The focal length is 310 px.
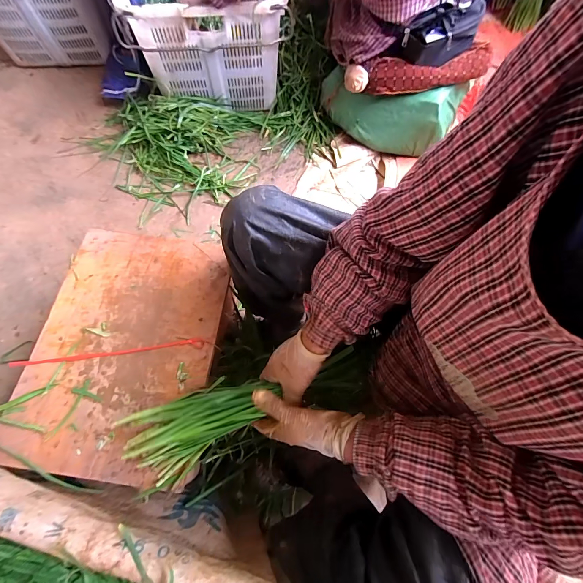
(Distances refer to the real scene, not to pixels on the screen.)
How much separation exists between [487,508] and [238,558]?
0.36 metres

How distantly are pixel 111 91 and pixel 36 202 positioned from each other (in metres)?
0.43

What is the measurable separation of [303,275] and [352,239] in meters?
0.11

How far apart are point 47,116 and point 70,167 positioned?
0.734ft

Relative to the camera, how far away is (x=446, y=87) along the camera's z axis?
892 millimetres

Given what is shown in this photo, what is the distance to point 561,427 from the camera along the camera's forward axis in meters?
0.22

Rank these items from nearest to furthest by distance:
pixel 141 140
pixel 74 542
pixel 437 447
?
pixel 437 447 → pixel 74 542 → pixel 141 140

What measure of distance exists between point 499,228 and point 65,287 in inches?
26.58

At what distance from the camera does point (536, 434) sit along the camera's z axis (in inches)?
9.62

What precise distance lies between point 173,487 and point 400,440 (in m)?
0.34

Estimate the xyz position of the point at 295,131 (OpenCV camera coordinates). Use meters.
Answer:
(0.011, -0.549, 1.063)

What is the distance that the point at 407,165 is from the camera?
1.01 m

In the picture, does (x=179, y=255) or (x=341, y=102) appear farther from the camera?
(x=341, y=102)

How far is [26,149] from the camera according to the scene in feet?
3.12

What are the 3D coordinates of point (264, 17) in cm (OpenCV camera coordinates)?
(-7.2, -72.3, 81.5)

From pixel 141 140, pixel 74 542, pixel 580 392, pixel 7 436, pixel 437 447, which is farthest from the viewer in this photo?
pixel 141 140

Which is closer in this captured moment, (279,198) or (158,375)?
(279,198)

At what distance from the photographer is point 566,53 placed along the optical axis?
0.18 m

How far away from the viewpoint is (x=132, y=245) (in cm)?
62.4

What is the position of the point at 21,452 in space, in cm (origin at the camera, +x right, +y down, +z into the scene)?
(-40.9, 24.3, 46.9)

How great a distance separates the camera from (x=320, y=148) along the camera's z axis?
104.3 centimetres

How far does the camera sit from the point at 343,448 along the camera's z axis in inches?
14.93

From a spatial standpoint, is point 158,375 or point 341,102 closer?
point 158,375
